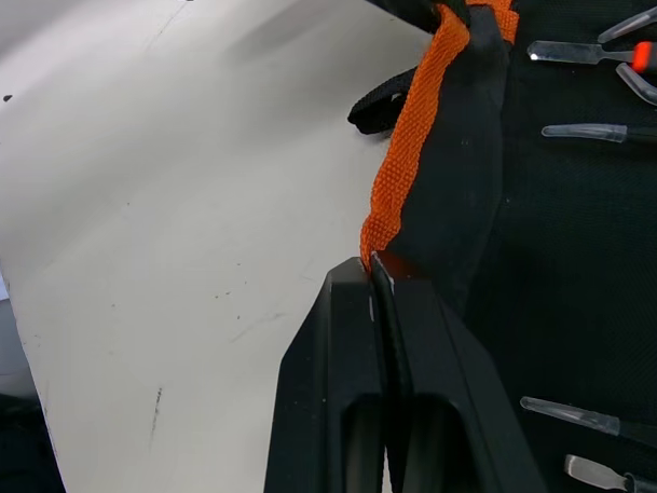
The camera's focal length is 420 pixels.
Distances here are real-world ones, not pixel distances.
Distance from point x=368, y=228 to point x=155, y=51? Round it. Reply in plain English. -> About 0.18 m, straight-line.
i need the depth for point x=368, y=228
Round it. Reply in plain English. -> 0.10 m, roughly.
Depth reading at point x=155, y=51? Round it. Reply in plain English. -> Approximately 0.22 m.
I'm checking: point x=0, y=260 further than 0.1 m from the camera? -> yes
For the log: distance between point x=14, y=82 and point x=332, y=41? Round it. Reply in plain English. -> The distance is about 0.18 m.
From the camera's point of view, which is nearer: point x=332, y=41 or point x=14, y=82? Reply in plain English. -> Point x=332, y=41, by the look of it.
